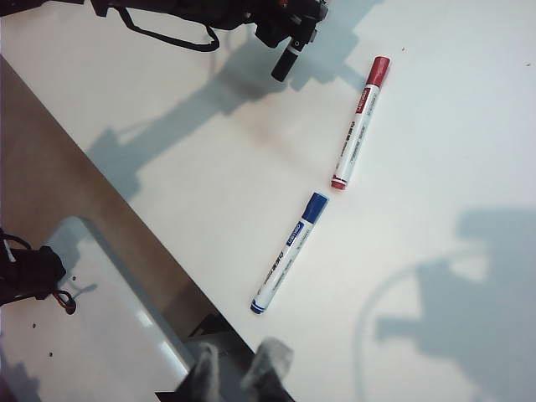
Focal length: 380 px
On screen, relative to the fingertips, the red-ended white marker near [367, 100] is higher.
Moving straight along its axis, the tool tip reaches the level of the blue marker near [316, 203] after 28 centimeters.
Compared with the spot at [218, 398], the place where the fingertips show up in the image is higher.
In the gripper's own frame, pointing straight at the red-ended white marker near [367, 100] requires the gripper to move down.
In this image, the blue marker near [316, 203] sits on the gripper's right.
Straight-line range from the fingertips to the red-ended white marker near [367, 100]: 35 centimeters.
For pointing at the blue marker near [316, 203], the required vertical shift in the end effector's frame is down.
